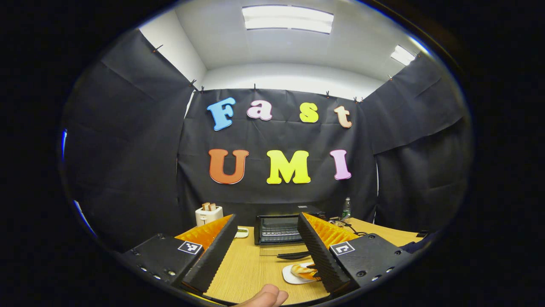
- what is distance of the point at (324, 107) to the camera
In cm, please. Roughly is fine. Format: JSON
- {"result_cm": 119}
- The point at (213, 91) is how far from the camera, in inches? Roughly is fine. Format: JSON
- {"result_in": 45}
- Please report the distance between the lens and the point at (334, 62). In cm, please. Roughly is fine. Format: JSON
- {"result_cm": 166}
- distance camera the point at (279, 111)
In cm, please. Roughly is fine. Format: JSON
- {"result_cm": 113}
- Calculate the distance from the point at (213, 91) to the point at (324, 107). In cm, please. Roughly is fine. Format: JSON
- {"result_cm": 113}
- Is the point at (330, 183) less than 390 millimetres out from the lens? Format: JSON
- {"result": false}
